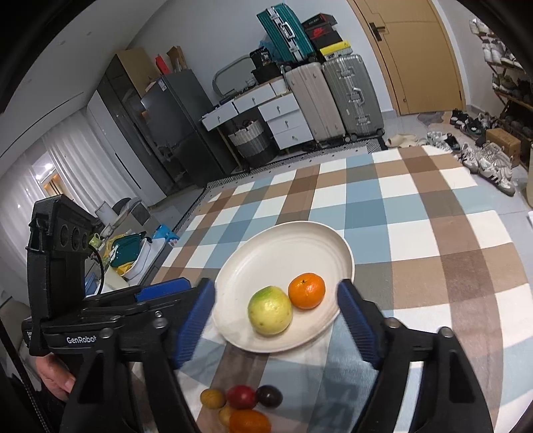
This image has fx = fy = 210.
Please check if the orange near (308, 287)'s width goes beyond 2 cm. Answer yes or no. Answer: yes
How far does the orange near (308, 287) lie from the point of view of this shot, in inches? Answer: 8.2 in
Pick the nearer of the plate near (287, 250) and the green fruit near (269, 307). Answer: the green fruit
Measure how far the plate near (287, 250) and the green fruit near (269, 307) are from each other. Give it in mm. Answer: 125 mm
